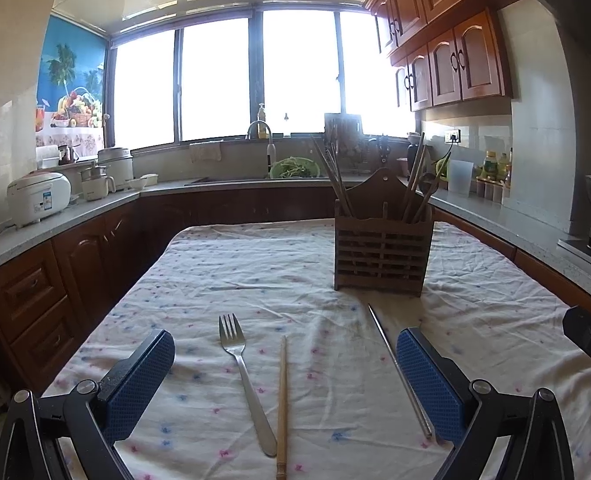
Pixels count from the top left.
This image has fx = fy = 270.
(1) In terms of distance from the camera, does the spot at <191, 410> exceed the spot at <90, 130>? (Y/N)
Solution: N
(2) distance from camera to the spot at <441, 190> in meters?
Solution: about 1.161 m
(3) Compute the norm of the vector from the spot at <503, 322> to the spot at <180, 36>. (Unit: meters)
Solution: about 2.617 m
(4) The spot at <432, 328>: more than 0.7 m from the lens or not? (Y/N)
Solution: N
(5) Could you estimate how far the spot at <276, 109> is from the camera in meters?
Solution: about 1.920 m
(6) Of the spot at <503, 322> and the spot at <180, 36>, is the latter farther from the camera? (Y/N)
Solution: Y
